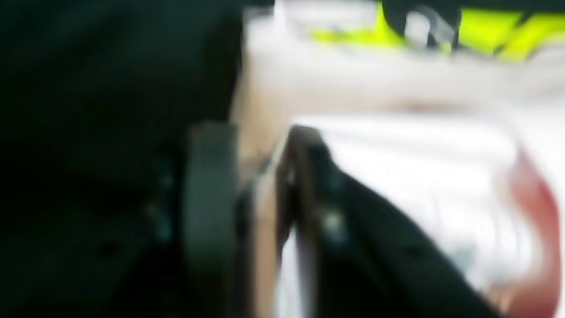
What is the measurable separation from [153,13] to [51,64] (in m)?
0.045

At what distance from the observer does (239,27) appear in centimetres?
20.2

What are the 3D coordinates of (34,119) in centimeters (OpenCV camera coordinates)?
(-9.8, -1.5, 21.1)

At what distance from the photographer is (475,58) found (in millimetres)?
192

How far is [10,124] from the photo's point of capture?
21.2 centimetres

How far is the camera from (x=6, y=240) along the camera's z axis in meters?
0.216

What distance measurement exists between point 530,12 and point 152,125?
13.9 centimetres

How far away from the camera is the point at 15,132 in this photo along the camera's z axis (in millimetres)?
212

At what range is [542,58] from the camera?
0.191 meters

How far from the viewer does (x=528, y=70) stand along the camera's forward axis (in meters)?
0.190

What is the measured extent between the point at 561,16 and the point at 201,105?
12.8 centimetres

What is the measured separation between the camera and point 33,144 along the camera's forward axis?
0.695 ft

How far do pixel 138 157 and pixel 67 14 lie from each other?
0.060 m

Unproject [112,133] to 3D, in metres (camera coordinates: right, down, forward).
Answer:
(-0.066, -0.009, 0.209)

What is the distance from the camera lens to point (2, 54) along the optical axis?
209 millimetres

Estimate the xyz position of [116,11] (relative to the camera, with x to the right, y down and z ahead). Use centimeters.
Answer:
(-6.3, -5.5, 20.5)
